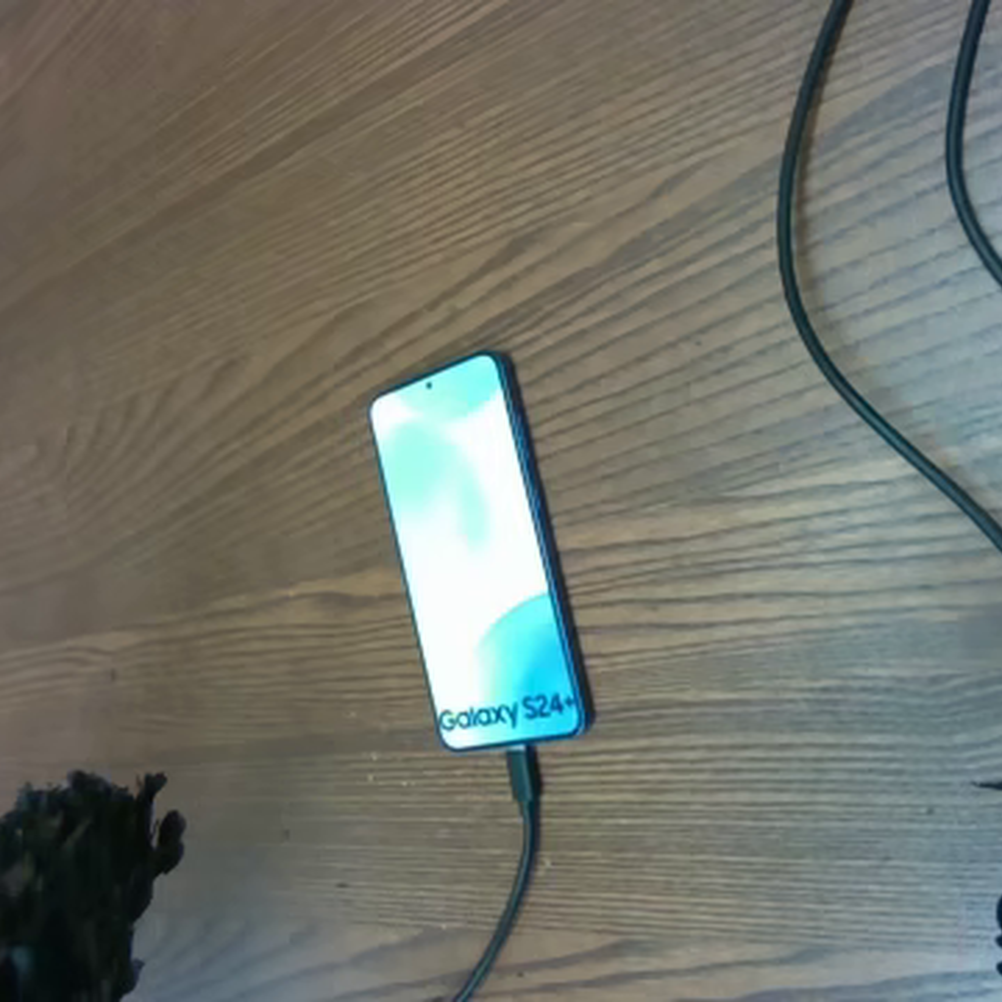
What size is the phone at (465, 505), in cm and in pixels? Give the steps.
Actual span: about 15.6 cm
Edge pixels: (436, 372), (518, 741)
Span in the image = sqrt((518 - 436)^2 + (741 - 372)^2) = 378 px
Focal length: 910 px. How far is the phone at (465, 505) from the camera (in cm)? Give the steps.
Distance from the camera = focal length * actual span / span in the image = 910 * 15.6 / 378 = 37.6 cm
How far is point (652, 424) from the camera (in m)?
0.341
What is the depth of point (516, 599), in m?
0.364
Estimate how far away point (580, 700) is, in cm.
35.4
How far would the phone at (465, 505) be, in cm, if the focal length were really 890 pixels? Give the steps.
Distance from the camera = focal length * actual span / span in the image = 890 * 15.6 / 378 = 36.7 cm
